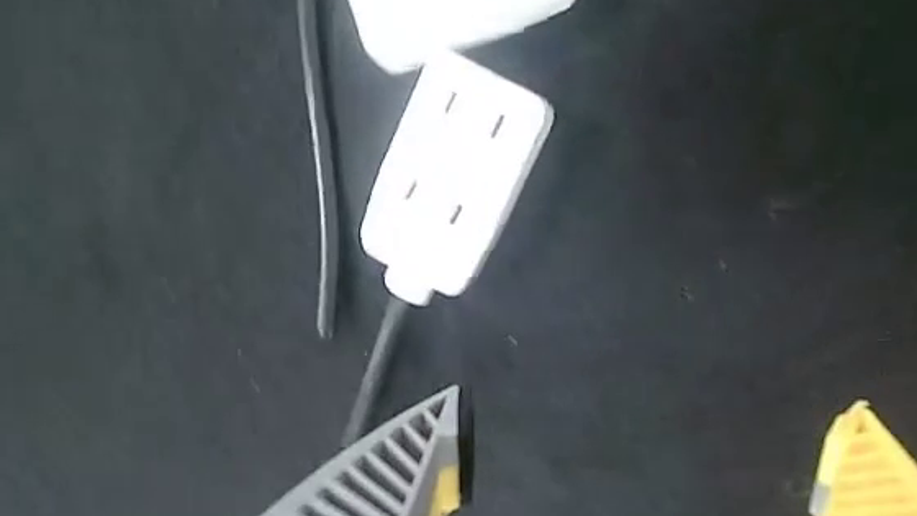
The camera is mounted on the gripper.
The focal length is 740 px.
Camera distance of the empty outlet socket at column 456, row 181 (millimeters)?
163 mm
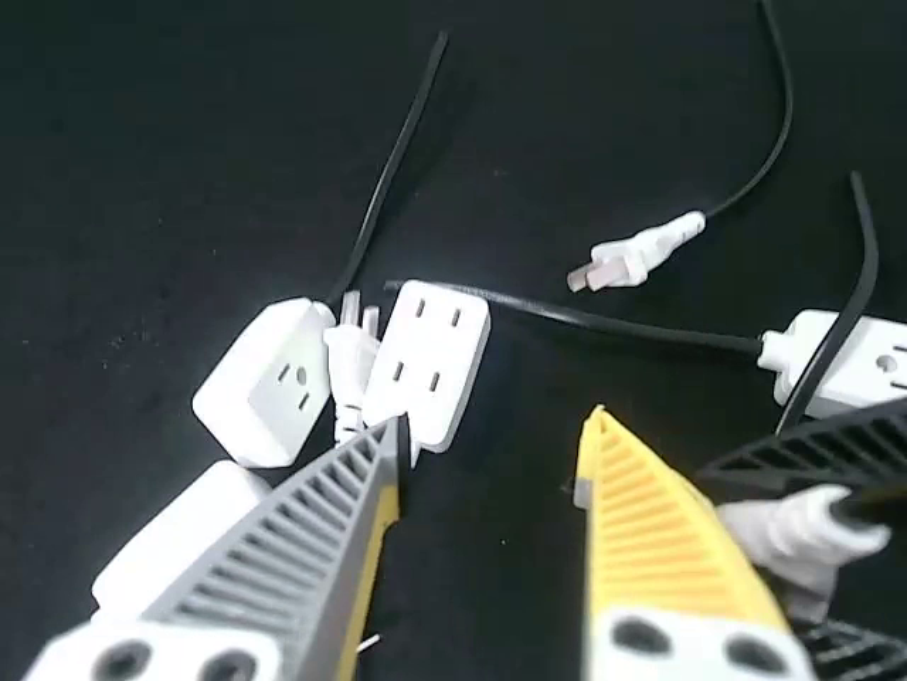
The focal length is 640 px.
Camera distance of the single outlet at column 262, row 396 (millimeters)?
183 mm
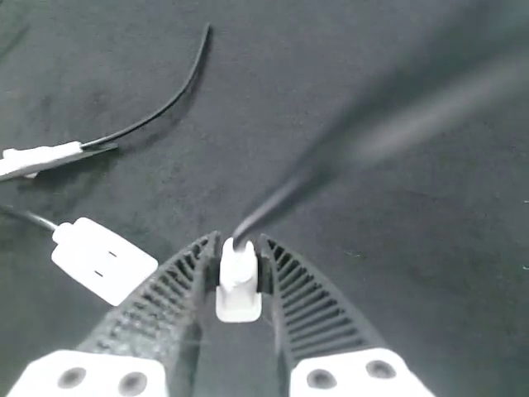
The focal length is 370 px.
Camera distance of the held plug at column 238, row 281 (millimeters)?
119 mm
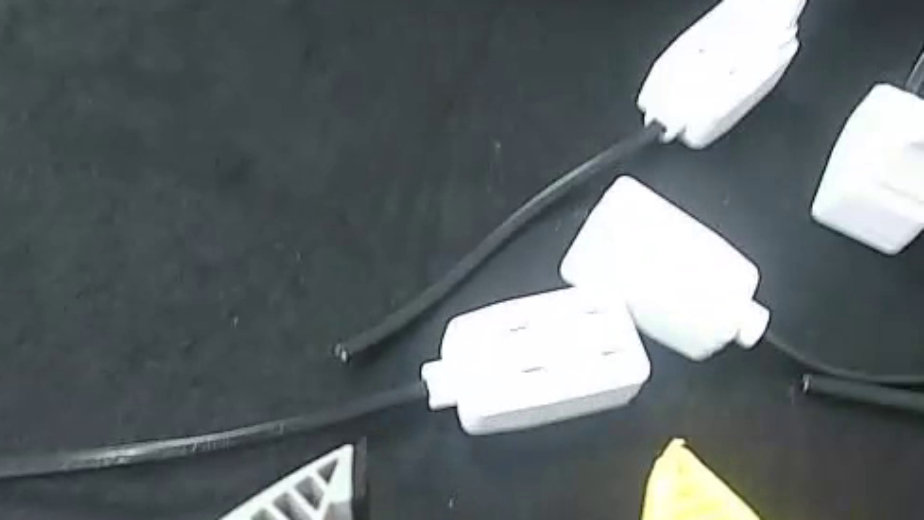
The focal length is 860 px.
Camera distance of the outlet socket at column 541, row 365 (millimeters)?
211 mm
